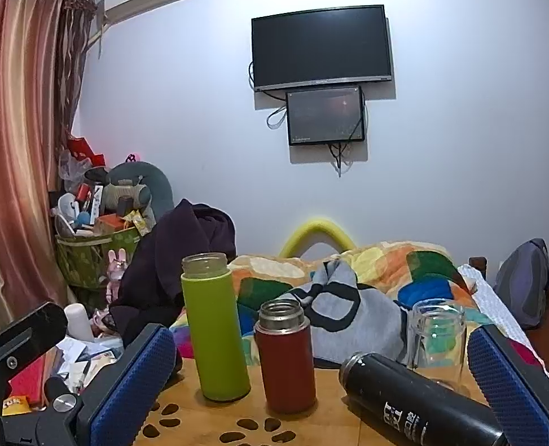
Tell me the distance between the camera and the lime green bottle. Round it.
around 15 inches
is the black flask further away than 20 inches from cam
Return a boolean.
false
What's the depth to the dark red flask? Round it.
around 14 inches
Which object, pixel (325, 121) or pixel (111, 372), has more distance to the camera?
pixel (325, 121)
